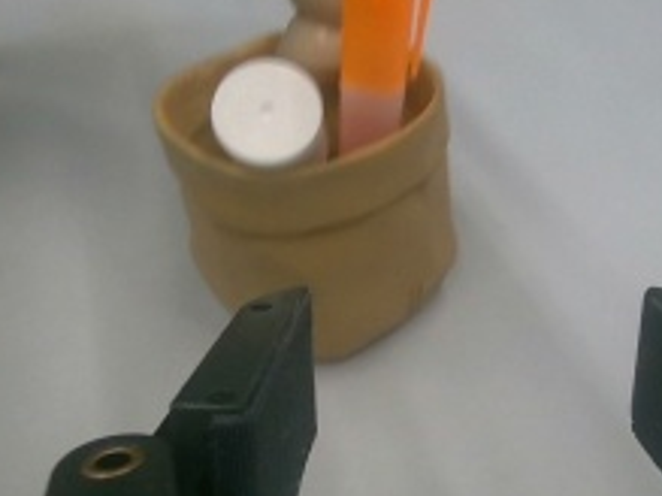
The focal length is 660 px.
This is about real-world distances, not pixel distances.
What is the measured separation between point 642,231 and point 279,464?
0.21 m

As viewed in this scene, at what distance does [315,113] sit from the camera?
0.496 ft

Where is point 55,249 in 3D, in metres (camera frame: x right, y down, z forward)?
(-0.099, 0.001, 0.252)

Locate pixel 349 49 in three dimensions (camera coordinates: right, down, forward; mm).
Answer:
(5, -45, 154)

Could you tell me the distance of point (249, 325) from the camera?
87 mm

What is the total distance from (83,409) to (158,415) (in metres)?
0.02

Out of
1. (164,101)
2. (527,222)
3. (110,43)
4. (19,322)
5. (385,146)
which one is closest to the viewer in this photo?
(385,146)

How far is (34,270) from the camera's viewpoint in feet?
0.80

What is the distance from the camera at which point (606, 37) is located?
1.168ft

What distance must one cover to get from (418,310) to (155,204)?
0.374 ft

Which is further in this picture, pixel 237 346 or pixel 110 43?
pixel 110 43

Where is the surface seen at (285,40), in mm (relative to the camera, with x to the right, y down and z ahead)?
(-12, -59, 195)

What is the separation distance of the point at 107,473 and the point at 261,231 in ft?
0.35

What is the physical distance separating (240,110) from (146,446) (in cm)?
9.9

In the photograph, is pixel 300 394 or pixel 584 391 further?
pixel 584 391

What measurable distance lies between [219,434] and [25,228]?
8.68 inches

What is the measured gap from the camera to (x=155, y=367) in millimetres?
210

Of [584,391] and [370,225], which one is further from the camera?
[584,391]

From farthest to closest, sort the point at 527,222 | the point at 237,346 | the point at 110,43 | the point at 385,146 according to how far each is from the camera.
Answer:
the point at 110,43 → the point at 527,222 → the point at 385,146 → the point at 237,346

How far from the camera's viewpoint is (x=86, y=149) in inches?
11.61

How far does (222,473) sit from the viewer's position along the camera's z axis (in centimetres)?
6.7

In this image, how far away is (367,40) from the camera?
0.491 ft

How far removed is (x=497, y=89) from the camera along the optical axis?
1.052 ft
